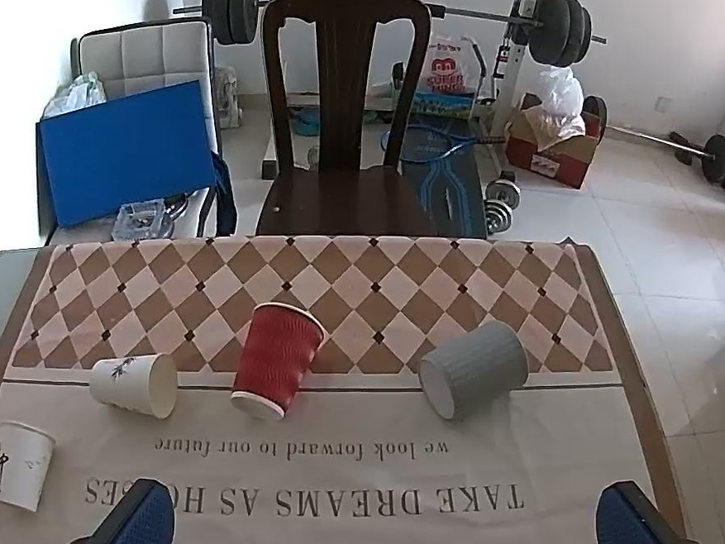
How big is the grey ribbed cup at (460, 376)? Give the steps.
True size ≈ 12.0 cm
Edges: (426, 395), (521, 344)
Size in the image = √((521 − 426)² + (395 − 344)²) = 108 px
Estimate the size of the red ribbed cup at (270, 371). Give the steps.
True size ≈ 12.5 cm
Edges: (253, 414), (296, 307)
Size in the image = √((296 − 253)² + (414 − 307)²) = 115 px
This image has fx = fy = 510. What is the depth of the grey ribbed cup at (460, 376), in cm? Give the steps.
Distance from the camera = focal length × true size ÷ size in the image = 510 × 12.0 ÷ 108 = 56.7 cm
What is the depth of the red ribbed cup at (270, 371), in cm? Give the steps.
Distance from the camera = focal length × true size ÷ size in the image = 510 × 12.5 ÷ 115 = 55.4 cm
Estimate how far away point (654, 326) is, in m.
1.682
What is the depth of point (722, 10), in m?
1.815
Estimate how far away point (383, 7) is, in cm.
108.3
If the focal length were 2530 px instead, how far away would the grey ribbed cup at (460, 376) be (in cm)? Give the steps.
Distance from the camera = focal length × true size ÷ size in the image = 2530 × 12.0 ÷ 108 = 281.1 cm
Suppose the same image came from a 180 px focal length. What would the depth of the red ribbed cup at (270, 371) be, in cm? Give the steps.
Distance from the camera = focal length × true size ÷ size in the image = 180 × 12.5 ÷ 115 = 19.6 cm
